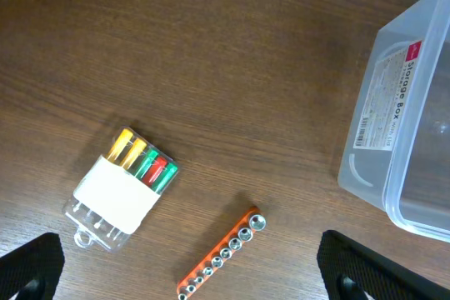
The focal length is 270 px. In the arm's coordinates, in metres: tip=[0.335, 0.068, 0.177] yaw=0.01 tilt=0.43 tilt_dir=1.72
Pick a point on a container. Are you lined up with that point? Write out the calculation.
Container: at (127, 179)
Where the gripper would land: (203, 177)
Gap right in the image ~ -0.071 m
Gap up in the image ~ 0.001 m
Image right, in the arm's axes = (cos(yaw), sin(yaw)) = (cos(0.01), sin(0.01)) = (1.000, 0.010)
Image up, in the arm's axes = (-sin(yaw), cos(yaw)) = (-0.010, 1.000)
Move = gap right * image right + gap up * image up = -0.071 * (1.000, 0.010) + 0.001 * (-0.010, 1.000) = (-0.071, 0.000) m
Target = tip + move = (0.335, 0.068) + (-0.071, 0.000) = (0.264, 0.068) m
Distance to move = sqrt((-0.071)**2 + 0.000**2) = 0.071 m
Lined up (within 0.02 m)? 0.071 >= 0.02, so no
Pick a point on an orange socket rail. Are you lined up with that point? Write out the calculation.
Orange socket rail: at (188, 280)
Where the gripper would land: (203, 177)
Gap right in the image ~ -0.013 m
Gap up in the image ~ -0.104 m
Image right, in the arm's axes = (cos(yaw), sin(yaw)) = (cos(0.01), sin(0.01)) = (1.000, 0.010)
Image up, in the arm's axes = (-sin(yaw), cos(yaw)) = (-0.010, 1.000)
Move = gap right * image right + gap up * image up = -0.013 * (1.000, 0.010) + (-0.104) * (-0.010, 1.000) = (-0.012, -0.104) m
Target = tip + move = (0.335, 0.068) + (-0.012, -0.104) = (0.323, -0.036) m
Distance to move = sqrt((-0.012)**2 + (-0.104)**2) = 0.105 m
Lined up (within 0.02 m)? 0.105 >= 0.02, so no
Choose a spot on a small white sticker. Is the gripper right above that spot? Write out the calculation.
Small white sticker: at (390, 84)
Where the gripper would land: (203, 177)
Gap right in the image ~ 0.149 m
Gap up in the image ~ 0.085 m
Image right, in the arm's axes = (cos(yaw), sin(yaw)) = (cos(0.01), sin(0.01)) = (1.000, 0.010)
Image up, in the arm's axes = (-sin(yaw), cos(yaw)) = (-0.010, 1.000)
Move = gap right * image right + gap up * image up = 0.149 * (1.000, 0.010) + 0.085 * (-0.010, 1.000) = (0.148, 0.086) m
Target = tip + move = (0.335, 0.068) + (0.148, 0.086) = (0.483, 0.154) m
Distance to move = sqrt(0.148**2 + 0.086**2) = 0.171 m
Lined up (within 0.02 m)? 0.171 >= 0.02, so no
